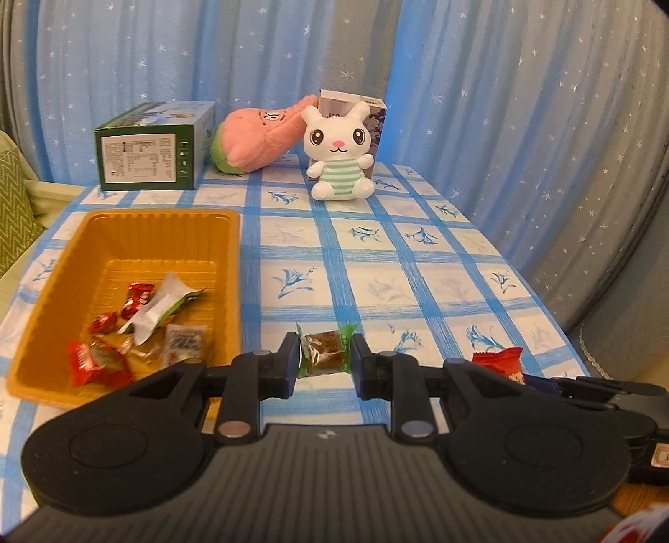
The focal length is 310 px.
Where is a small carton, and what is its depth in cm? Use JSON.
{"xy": [333, 102], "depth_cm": 55.2}
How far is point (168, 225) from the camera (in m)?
0.363
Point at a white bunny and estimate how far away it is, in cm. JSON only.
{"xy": [338, 142], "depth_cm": 52.4}
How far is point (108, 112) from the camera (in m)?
0.779
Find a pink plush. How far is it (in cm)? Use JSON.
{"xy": [251, 136], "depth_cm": 55.5}
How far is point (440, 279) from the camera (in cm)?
45.6
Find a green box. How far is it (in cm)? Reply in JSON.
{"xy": [157, 145], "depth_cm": 46.9}
